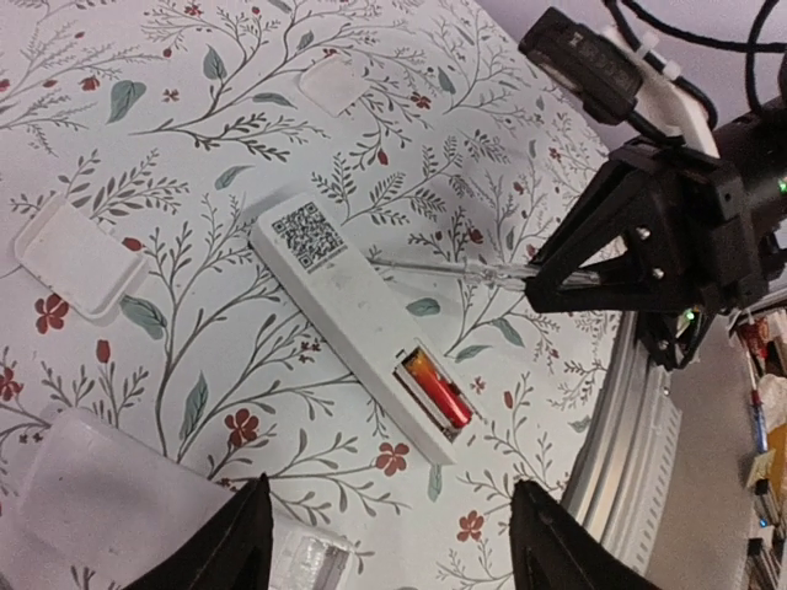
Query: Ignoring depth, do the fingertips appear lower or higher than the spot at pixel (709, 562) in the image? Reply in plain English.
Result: The fingertips are higher in the image.
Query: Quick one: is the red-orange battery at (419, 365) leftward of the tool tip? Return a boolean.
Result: false
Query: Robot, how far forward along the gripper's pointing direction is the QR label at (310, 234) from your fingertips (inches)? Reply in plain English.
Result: The forward offset of the QR label at (310, 234) from the gripper's fingertips along the gripper's axis is 4.5 inches.
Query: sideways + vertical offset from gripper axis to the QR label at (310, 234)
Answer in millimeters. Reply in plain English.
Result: The alignment correction needed for the QR label at (310, 234) in the gripper frame is 36 millimeters to the left and 31 millimeters up.
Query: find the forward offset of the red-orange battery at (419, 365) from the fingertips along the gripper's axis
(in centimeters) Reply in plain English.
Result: To be level with the red-orange battery at (419, 365), the gripper must still advance 9.9 centimeters.
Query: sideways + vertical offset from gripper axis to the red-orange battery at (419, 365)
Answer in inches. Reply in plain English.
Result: Aligning the claw with the red-orange battery at (419, 365) in the end effector's frame takes 0.5 inches to the right and 1.1 inches down.
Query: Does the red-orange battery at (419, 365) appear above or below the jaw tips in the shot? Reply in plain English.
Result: In the shot, the red-orange battery at (419, 365) is above the jaw tips.
